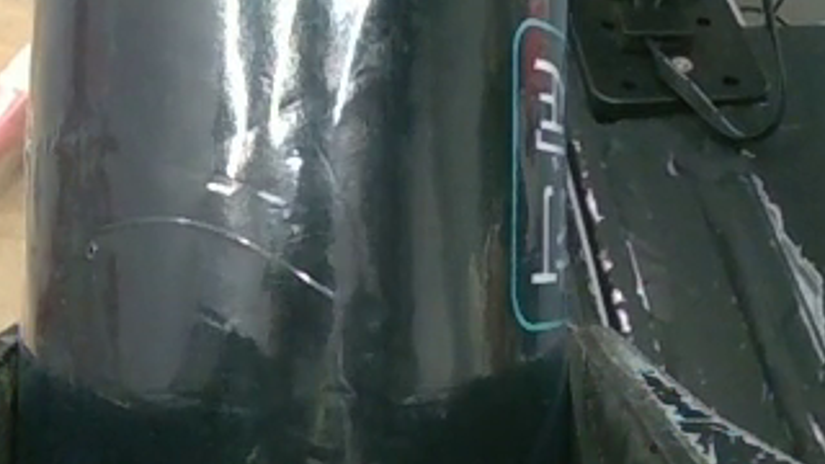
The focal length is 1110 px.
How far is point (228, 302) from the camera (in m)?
0.108
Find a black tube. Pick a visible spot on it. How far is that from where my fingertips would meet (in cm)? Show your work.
Where the fingertips would meet: pixel (324, 355), depth ≈ 14.8 cm
Black tube: pixel (295, 413), depth ≈ 10.7 cm
Ahead = object depth - fingertip depth = 10.7 - 14.8 = -4.1 cm
Right of the fingertips ≈ -0.1 cm
Down from the fingertips ≈ -0.1 cm
Straight-line distance = √(ahead² + right² + down²) = √((-4.1)² + (-0.1)² + (-0.1)²) = 4.1 cm
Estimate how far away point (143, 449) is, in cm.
10.9
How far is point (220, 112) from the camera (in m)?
0.109
